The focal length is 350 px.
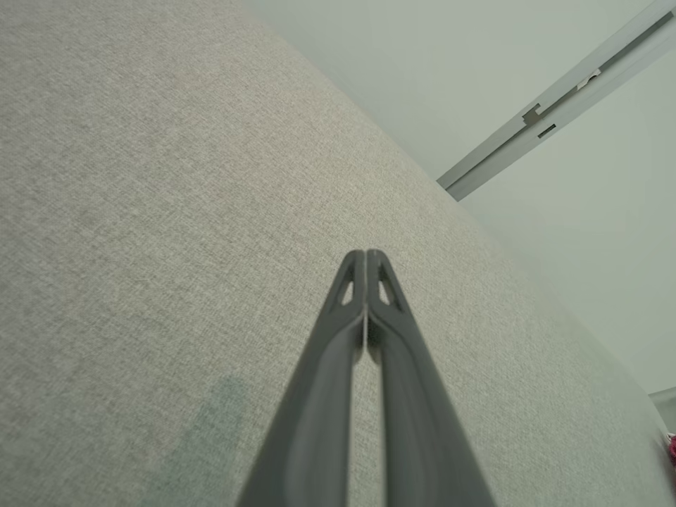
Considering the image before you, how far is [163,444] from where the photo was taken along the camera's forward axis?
0.131 metres

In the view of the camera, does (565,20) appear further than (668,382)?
No

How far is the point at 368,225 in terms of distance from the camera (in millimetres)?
270

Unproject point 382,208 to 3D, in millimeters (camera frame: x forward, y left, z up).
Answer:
(297, -40, 40)

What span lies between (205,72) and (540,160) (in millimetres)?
655

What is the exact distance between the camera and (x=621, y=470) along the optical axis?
1.061 feet

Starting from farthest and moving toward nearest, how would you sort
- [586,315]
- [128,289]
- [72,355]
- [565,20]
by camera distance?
[586,315], [565,20], [128,289], [72,355]

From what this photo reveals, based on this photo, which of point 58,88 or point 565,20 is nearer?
point 58,88

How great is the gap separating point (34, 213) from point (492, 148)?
2.319 ft

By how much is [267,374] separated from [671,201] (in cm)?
87.2

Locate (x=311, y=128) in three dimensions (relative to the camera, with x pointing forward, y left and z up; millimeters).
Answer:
(296, 22, 110)

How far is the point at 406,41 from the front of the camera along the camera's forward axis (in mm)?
580

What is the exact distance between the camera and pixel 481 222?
2.531ft

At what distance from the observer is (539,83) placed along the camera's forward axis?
0.571 meters

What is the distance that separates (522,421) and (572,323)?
0.271 meters

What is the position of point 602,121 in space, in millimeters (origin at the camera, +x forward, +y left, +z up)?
(584, -489, 244)

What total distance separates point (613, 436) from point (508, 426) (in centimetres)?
21.3

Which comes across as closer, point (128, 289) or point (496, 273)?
point (128, 289)

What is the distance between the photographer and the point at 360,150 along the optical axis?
33.0 cm

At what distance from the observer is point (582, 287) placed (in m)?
0.813

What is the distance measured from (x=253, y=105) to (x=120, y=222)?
149mm

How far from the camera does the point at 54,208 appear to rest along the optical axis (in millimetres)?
144

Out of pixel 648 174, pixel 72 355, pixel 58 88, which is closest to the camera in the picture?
pixel 72 355
